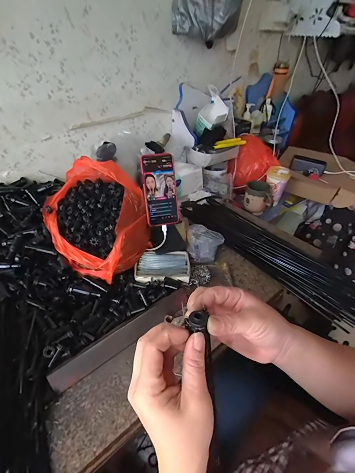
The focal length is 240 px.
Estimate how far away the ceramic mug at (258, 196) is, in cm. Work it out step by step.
Opposite edges: (258, 180), (258, 216)
Physical size across the view: about 12.9 cm
Apparent size = 216 - 180 = 36 px
Depth = focal length * physical size / apparent size = 240 * 12.9 / 36 = 86.0 cm
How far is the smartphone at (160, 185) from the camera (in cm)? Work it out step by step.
Opposite edges: (155, 154), (164, 224)
Physical size across the view: about 16.8 cm
Apparent size = sqrt((164 - 155)^2 + (224 - 154)^2) = 71 px
Depth = focal length * physical size / apparent size = 240 * 16.8 / 71 = 56.8 cm
